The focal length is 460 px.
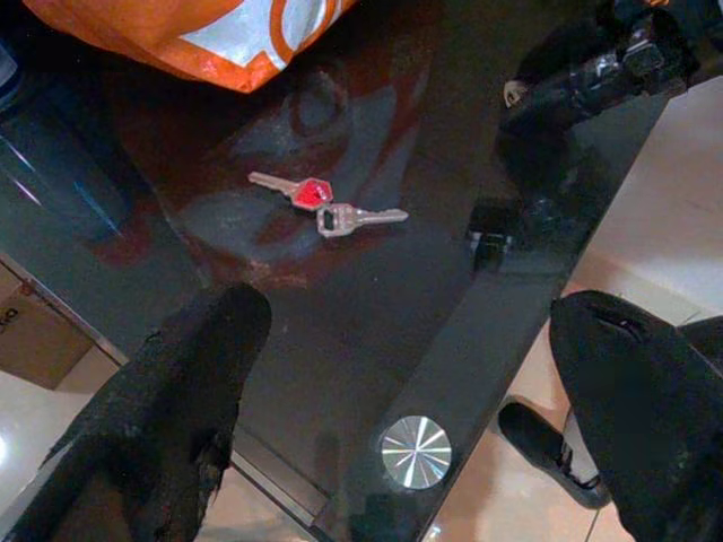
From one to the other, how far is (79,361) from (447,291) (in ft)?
2.668

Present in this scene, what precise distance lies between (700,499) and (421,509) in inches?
5.66

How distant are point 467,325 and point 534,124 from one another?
0.408ft

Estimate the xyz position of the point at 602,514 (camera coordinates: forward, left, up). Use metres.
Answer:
(0.682, -0.357, -0.371)

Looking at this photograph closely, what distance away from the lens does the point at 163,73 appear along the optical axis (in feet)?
0.965

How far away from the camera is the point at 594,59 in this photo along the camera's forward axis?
0.212m

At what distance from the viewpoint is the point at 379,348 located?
0.213 metres

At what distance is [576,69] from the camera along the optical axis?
0.220m

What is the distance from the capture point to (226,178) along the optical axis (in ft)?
0.840

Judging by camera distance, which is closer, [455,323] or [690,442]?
[690,442]

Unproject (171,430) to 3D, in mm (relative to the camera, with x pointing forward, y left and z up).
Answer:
(62, 27, -22)

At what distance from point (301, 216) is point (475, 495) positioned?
0.625 m

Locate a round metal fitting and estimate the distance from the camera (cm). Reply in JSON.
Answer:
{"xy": [415, 452], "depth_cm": 19.3}

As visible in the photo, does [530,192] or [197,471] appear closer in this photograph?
[197,471]

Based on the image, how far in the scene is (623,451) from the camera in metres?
0.073

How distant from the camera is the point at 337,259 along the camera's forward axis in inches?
9.10

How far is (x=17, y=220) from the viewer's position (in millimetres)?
246

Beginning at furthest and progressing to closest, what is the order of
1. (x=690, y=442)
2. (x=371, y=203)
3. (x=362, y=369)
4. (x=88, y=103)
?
(x=88, y=103), (x=371, y=203), (x=362, y=369), (x=690, y=442)
